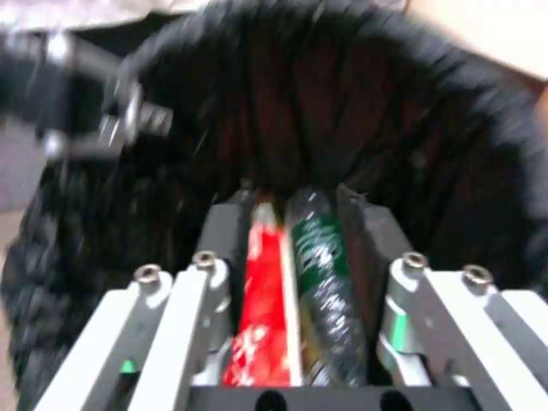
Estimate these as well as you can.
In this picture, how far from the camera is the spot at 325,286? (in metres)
0.254 metres
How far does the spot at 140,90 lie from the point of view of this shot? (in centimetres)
18.6 centimetres
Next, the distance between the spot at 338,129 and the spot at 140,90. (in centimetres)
16.3 centimetres
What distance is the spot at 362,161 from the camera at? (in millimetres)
257 millimetres
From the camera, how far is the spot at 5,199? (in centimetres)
55.8 centimetres
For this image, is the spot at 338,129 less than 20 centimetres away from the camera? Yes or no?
no
